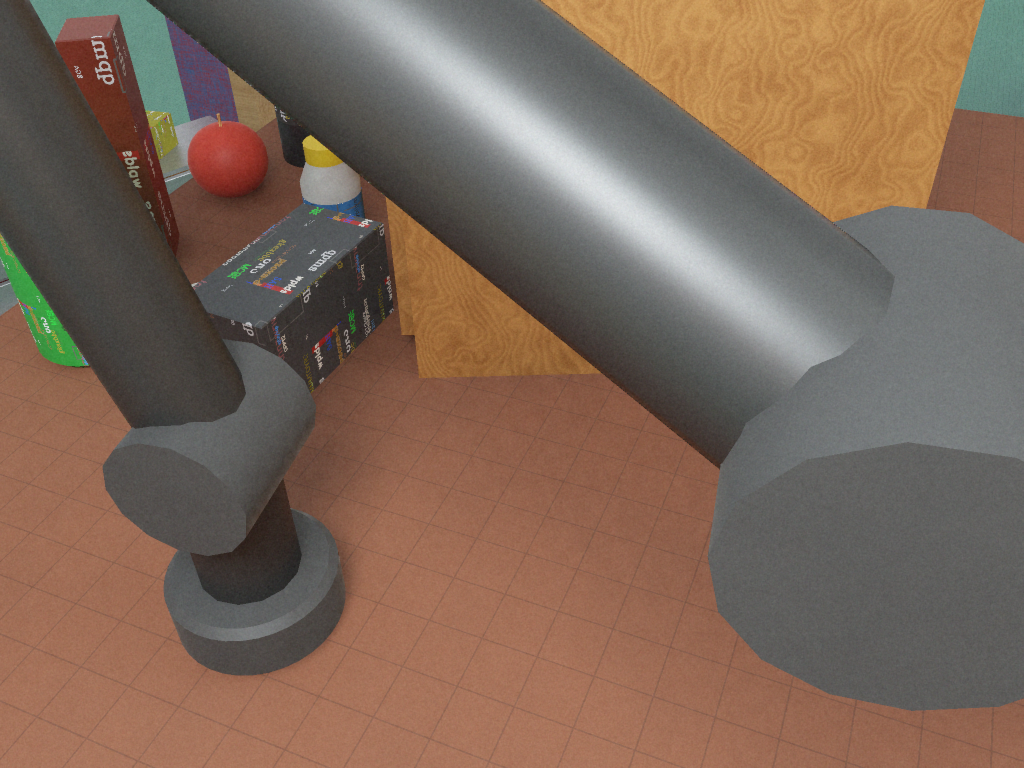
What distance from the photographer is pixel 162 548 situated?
20.63 inches

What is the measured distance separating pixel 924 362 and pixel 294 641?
36.7cm

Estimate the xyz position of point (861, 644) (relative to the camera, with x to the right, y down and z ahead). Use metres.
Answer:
(0.060, 0.045, 0.166)

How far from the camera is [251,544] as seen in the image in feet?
1.407

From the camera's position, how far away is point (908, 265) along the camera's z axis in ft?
0.562

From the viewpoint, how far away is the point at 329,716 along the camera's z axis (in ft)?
1.456

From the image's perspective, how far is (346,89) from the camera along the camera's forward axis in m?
0.178

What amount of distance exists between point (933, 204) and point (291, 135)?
21.50 inches

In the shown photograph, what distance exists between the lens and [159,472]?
0.384 m

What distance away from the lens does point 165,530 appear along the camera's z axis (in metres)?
0.408

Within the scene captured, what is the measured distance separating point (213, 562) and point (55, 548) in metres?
0.147

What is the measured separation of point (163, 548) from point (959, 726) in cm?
40.5

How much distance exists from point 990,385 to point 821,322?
0.090 feet

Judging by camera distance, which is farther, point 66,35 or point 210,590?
point 66,35

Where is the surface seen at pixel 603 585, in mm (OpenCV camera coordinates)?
(47, 104, 499)

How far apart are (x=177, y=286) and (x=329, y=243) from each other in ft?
0.854

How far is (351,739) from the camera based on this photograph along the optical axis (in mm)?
435

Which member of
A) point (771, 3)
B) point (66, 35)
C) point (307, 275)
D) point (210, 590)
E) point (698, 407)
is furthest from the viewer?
point (66, 35)

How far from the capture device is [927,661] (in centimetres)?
16.4

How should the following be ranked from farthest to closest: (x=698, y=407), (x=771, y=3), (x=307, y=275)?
(x=307, y=275), (x=771, y=3), (x=698, y=407)

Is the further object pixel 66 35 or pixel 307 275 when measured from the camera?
pixel 66 35

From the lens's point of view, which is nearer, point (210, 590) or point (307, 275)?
point (210, 590)

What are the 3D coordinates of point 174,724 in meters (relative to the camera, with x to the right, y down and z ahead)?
(-0.154, 0.156, 0.442)
